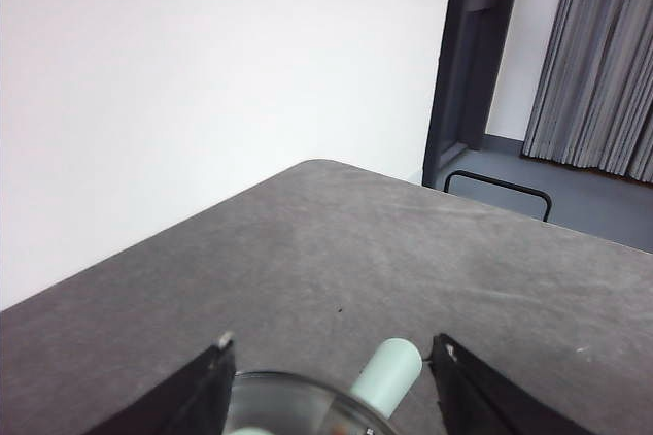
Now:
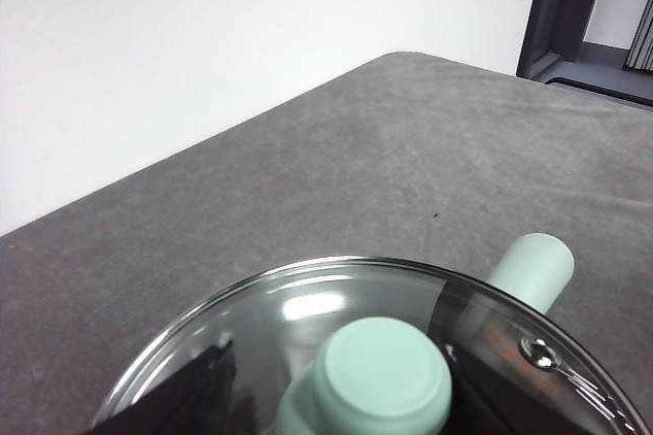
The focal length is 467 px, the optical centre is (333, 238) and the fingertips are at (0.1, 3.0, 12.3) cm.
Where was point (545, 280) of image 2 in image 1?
[397, 379]
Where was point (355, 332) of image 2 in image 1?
out of view
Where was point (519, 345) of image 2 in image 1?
out of view
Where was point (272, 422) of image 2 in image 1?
out of view
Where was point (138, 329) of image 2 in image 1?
out of view
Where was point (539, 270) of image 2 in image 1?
[393, 371]
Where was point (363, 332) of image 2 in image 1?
out of view
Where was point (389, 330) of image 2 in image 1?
out of view
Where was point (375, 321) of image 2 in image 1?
[245, 432]
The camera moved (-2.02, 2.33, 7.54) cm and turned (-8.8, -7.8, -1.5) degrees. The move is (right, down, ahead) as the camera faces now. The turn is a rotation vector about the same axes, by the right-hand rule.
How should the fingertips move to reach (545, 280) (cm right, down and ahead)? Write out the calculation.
Match in image 1: (397, 379)
Lens distortion: small
Corrected for the turn = (397, 379) rotated by (8.8, 7.8, 1.5) degrees = (457, 309)
Parallax in x = 457 − 545 = -88 px
Pixels from centre = 457 − 333 = 124 px
Depth = (focal length × move right − pixels from centre × move ahead) ÷ parallax = (467 × (-2.02) − 124 × 7.54) ÷ (-88) = (-943.34 − 934.96) ÷ (-88) = -1878.3 ÷ (-88) = 21.3 cm
Right of the camera = (x − centre x) × depth ÷ focal length = (545 − 333) × 21.3 ÷ 467 = 9.7 cm
Down from the camera = (y − centre y) × depth ÷ focal length = (280 − 238) × 21.3 ÷ 467 = 1.9 cm
Offset = (right, down, depth) − fingertips = (9.7, 1.9, 21.3) − (0.1, 3.0, 12.3) = (9.6, -1.1, 9.0) cm
If I closed now, would that point be between the fingertips? no
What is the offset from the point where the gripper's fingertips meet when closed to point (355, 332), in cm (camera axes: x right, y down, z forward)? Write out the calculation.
Match in image 1: out of view, so can't triangulate
Depth by eye ≈ 10.8 cm
Right of the camera = (x − centre x) × depth ÷ focal length = (355 − 333) × 10.8 ÷ 467 = 0.5 cm
Down from the camera = (y − centre y) × depth ÷ focal length = (332 − 238) × 10.8 ÷ 467 = 2.2 cm
Offset = (right, down, depth) − fingertips = (0.5, 2.2, 10.8) − (0.1, 3.0, 12.3) = (0.4, -0.8, -1.5) cm
If I closed now, would that point be between the fingertips? maybe
